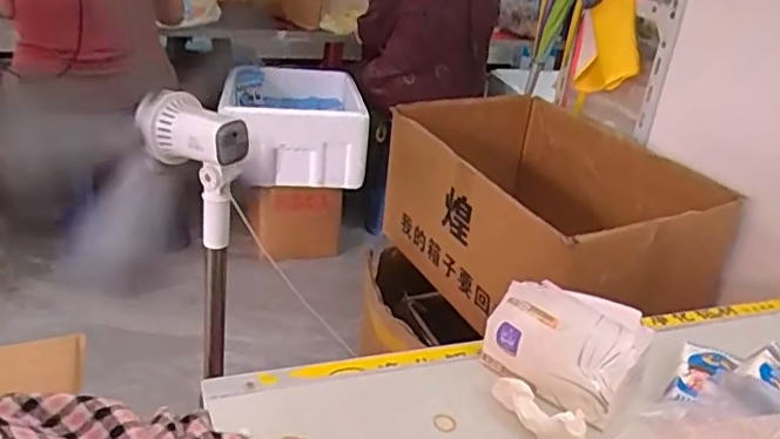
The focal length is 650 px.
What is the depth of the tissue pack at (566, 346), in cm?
60.3
